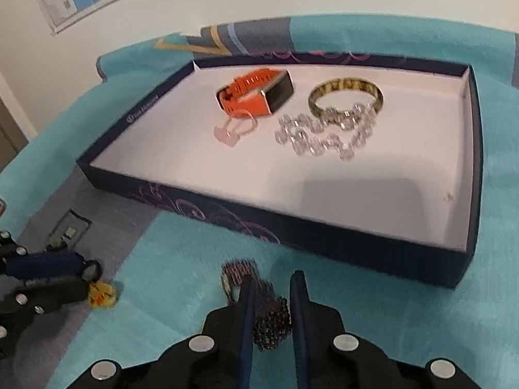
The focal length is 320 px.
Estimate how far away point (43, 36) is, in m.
0.59
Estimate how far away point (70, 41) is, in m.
0.56
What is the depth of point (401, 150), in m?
0.20
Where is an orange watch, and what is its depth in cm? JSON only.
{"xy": [275, 87], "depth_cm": 25.1}
